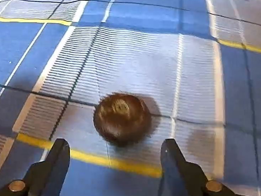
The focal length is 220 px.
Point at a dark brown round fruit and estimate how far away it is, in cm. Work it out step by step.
Position in the image: (122, 119)
Endpoints: (97, 132), (146, 106)
Span in the image = √((146 - 97)² + (132 - 106)²) = 55 px
Real span ≈ 4.1 cm
Depth = focal length · real span / span in the image = 220 · 4.1 / 55 = 16.4 cm
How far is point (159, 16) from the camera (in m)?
0.25
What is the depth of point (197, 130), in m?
0.17
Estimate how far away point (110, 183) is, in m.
0.15
